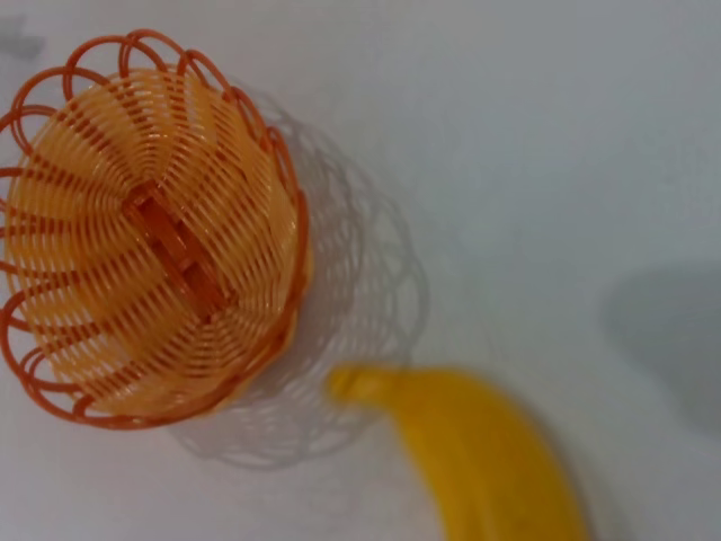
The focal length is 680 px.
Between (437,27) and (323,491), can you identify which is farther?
(437,27)

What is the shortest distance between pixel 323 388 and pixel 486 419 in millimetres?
61

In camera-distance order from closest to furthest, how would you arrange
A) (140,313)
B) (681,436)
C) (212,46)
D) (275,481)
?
(681,436), (275,481), (140,313), (212,46)

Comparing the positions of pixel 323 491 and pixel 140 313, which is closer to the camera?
pixel 323 491

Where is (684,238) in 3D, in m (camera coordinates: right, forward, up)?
(0.101, 0.220, 0.011)

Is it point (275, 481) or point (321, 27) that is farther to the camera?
point (321, 27)

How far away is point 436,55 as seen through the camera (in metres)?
0.287

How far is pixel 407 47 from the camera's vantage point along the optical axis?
0.294m

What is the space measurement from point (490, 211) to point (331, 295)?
0.066m

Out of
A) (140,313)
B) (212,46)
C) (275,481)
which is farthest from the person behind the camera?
(212,46)

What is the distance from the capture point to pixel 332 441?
0.760 feet

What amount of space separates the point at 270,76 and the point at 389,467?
18.7 cm

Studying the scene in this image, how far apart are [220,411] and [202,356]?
2.1 centimetres

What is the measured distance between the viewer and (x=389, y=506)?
8.52 inches

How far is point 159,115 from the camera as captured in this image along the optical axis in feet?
0.977

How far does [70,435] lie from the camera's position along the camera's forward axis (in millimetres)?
271

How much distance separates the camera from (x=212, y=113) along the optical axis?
282 mm

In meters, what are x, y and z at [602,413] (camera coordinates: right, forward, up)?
(0.070, 0.207, -0.042)

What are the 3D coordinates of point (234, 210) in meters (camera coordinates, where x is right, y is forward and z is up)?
(-0.054, 0.277, 0.025)

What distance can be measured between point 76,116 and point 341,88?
11.9 cm

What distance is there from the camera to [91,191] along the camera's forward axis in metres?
0.303

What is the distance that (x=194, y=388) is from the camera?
0.240 metres

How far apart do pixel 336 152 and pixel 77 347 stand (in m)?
0.126
